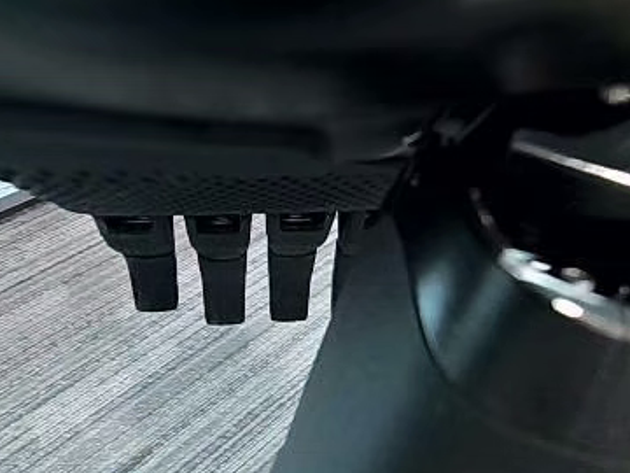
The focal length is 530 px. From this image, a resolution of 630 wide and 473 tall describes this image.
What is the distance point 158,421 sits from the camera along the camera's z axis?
55.9 cm

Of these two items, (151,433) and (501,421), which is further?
(151,433)

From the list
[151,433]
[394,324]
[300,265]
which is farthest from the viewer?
[151,433]

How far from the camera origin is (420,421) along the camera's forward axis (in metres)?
0.07

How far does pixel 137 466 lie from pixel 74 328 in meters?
0.16

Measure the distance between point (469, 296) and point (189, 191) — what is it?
0.142ft

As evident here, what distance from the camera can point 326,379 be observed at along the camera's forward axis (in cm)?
8.5

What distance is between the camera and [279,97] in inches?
2.27

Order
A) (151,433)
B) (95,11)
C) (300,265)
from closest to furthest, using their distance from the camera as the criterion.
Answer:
1. (95,11)
2. (300,265)
3. (151,433)

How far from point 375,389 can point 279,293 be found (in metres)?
0.11

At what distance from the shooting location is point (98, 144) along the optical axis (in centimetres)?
6.1

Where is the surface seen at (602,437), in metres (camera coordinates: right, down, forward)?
(0.032, 0.023, 0.062)

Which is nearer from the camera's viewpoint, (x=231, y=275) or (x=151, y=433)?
(x=231, y=275)

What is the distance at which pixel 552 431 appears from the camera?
2.47 inches

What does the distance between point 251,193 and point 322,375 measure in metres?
0.03

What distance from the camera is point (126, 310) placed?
589 mm

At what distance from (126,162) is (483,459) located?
5.7 centimetres

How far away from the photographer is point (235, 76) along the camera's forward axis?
55 mm

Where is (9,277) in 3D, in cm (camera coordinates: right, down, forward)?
(-33.7, 4.5, 55.5)

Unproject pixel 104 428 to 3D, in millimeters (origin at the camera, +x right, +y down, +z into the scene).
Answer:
(-224, 204, 536)

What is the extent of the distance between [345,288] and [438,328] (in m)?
0.02

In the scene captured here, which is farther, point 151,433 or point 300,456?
point 151,433

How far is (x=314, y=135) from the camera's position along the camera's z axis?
63mm
